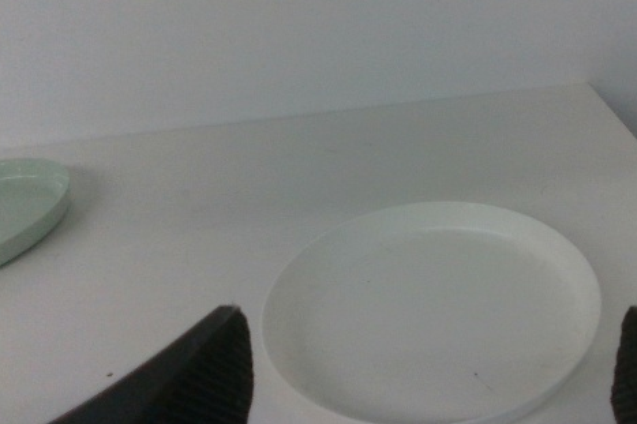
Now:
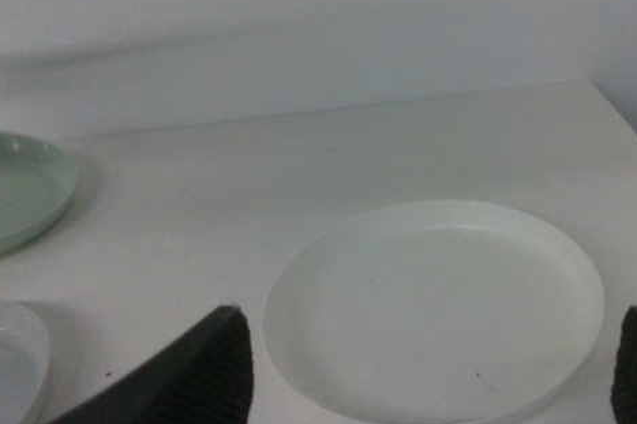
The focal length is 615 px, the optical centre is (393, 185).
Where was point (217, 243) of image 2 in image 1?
[216, 246]
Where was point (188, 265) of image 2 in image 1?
[187, 268]
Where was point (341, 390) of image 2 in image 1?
[340, 392]
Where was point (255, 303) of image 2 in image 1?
[255, 304]
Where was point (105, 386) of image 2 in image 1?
[104, 389]
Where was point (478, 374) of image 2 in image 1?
[476, 375]
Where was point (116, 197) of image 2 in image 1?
[115, 201]
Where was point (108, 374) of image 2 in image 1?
[109, 374]
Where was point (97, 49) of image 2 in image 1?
[95, 54]
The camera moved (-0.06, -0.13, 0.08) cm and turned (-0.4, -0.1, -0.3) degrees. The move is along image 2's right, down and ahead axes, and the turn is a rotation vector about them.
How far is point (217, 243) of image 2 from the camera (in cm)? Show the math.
In image 1: (216, 246)
Lens distortion: small
Without the rotation = (216, 246) rotated by (0.4, 0.1, 0.3) degrees = (217, 241)
Parallax in y = 241 - 243 = -2 px, too small to triangulate
Depth by eye ~ 45.0 cm
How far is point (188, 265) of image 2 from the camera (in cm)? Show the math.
In image 1: (187, 268)
Lens distortion: small
Without the rotation = (187, 268) rotated by (0.4, 0.1, 0.3) degrees = (188, 263)
Parallax in y = 263 - 265 = -2 px, too small to triangulate
Depth by eye ~ 43.0 cm
